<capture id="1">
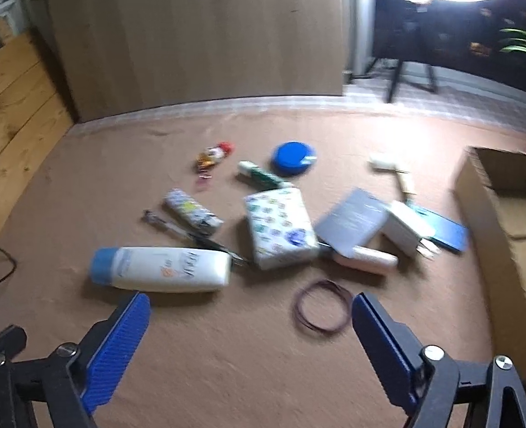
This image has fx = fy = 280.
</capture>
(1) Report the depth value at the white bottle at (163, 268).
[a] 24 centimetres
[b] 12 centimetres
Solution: a
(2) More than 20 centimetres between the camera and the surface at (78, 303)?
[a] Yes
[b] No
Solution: a
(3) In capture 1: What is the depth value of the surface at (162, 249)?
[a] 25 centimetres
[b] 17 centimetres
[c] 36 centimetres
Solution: a
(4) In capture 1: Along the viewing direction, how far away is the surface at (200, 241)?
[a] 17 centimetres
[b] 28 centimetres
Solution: b
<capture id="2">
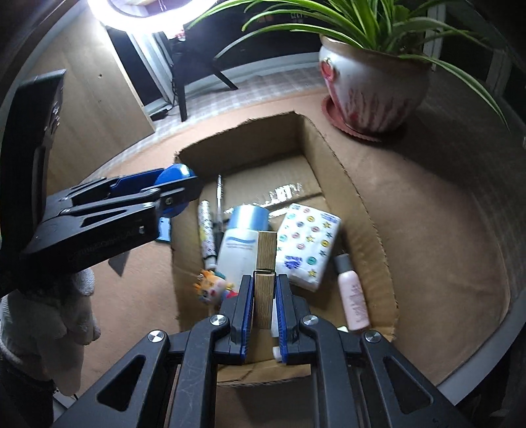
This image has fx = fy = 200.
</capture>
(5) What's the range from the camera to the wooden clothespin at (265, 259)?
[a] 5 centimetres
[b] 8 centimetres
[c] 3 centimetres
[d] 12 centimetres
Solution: d
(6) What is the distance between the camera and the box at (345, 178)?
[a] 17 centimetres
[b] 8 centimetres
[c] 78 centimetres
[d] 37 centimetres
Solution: a
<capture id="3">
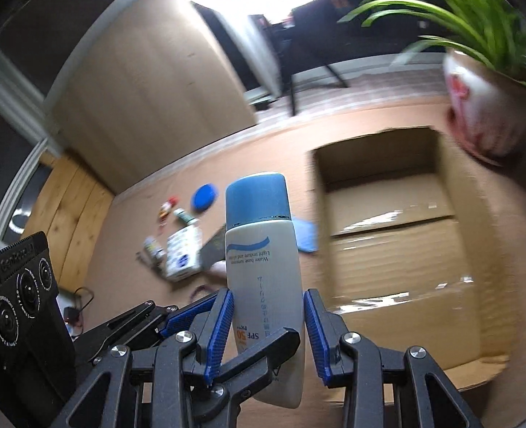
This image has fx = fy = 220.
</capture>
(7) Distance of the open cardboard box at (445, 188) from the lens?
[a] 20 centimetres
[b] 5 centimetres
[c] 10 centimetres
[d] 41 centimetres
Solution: a
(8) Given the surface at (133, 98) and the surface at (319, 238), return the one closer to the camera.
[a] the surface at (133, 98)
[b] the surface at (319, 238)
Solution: b
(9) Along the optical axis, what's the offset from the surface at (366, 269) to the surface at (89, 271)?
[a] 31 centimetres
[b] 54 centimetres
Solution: a
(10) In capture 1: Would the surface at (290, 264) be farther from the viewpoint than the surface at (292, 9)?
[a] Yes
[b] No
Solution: b
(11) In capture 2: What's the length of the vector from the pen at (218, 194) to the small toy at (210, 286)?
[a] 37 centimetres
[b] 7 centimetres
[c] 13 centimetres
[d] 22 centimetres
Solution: c
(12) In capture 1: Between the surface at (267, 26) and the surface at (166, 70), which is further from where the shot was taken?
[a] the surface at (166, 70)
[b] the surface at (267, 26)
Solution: a
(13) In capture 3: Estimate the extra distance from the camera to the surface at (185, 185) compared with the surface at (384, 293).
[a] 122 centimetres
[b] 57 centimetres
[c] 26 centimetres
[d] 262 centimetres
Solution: c
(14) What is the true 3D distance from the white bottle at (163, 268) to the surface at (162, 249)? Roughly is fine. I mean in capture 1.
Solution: 2 centimetres.
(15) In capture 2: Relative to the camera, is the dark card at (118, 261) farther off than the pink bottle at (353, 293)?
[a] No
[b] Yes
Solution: b
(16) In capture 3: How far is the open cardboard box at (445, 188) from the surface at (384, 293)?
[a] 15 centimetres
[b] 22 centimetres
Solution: a
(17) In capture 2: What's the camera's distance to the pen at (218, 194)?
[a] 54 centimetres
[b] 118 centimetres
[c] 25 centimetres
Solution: c
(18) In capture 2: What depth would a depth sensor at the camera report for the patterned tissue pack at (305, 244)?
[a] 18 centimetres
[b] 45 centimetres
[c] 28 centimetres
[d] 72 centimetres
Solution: a
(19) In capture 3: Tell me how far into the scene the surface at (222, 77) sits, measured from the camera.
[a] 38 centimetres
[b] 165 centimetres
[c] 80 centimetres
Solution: a
